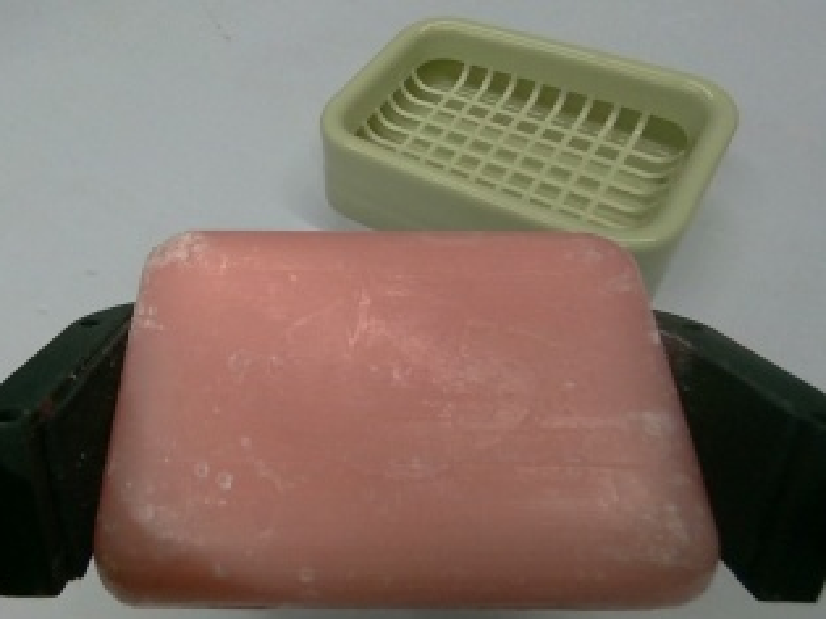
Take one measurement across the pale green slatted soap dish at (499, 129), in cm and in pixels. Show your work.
Real size ≈ 12.1 cm
Edges: (328, 105), (705, 183)
Apparent size = √((705 - 328)² + (183 - 105)²) = 385 px
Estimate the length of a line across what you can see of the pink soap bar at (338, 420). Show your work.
Real size ≈ 7.2 cm
Edges: (116, 420), (683, 420)
Apparent size = 683 - 116 = 567 px
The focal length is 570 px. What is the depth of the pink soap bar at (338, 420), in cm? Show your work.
Depth = focal length × real size / apparent size = 570 × 7.2 / 567 = 7.2 cm
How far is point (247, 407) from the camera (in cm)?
7.2
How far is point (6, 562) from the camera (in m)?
0.067
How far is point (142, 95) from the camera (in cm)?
27.4
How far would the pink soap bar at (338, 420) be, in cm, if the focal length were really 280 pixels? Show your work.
Depth = focal length × real size / apparent size = 280 × 7.2 / 567 = 3.6 cm
